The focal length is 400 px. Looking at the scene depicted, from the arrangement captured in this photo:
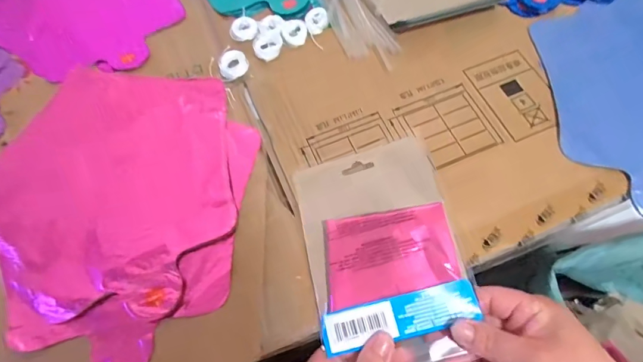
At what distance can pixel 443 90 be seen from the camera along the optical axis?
1.262ft

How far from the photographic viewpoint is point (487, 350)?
10.39 inches

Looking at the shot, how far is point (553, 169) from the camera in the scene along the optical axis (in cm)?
34.7

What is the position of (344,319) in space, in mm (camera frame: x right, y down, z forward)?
(17, 101, 290)

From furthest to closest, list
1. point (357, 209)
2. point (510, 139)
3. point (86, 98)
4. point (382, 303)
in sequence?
point (86, 98) → point (510, 139) → point (357, 209) → point (382, 303)

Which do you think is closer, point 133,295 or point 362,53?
point 133,295

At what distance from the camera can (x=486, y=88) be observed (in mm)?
385

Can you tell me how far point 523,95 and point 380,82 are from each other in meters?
0.136

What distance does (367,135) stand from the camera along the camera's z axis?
1.208 feet

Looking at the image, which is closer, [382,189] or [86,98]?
[382,189]

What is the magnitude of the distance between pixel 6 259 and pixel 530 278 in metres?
0.640

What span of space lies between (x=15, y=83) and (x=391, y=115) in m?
0.391

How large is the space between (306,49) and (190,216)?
20.8 cm

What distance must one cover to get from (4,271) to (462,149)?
402mm

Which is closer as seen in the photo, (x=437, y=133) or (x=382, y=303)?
(x=382, y=303)

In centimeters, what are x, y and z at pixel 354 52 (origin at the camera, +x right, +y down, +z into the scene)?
(3.4, -13.2, 40.7)

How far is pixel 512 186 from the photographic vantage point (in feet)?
1.116

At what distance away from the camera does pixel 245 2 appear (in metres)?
0.447

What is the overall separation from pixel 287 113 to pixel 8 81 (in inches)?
11.82

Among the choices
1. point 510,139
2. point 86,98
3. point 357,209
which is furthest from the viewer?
point 86,98

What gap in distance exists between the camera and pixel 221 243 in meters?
0.324

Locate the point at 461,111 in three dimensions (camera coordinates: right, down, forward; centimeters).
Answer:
(13.2, -6.6, 37.5)

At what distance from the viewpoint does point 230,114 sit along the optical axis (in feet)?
1.259
